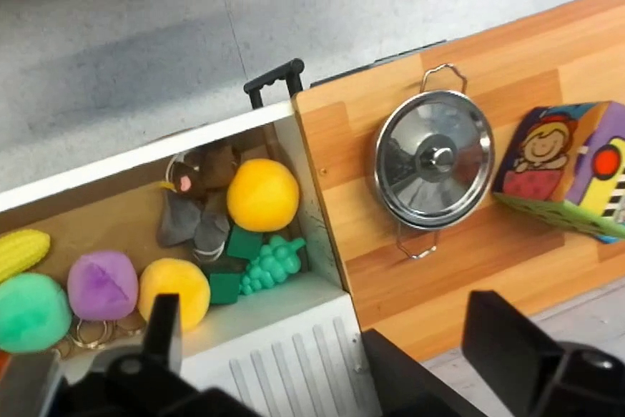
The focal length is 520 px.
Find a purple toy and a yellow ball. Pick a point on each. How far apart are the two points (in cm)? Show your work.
Purple toy: pixel (103, 274), depth ≈ 42.8 cm
Yellow ball: pixel (262, 195), depth ≈ 43.5 cm
Gap in the image plane ≈ 14.5 cm
Depth gap = 43.5 − 42.8 = 0.7 cm
Total distance = √(gap in the image plane² + depth gap²) = √(14.5² + 0.7²) = 14.5 cm
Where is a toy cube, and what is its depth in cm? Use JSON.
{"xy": [593, 158], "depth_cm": 39.3}
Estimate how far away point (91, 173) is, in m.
0.389
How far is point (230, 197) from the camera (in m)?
0.450
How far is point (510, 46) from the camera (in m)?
0.434
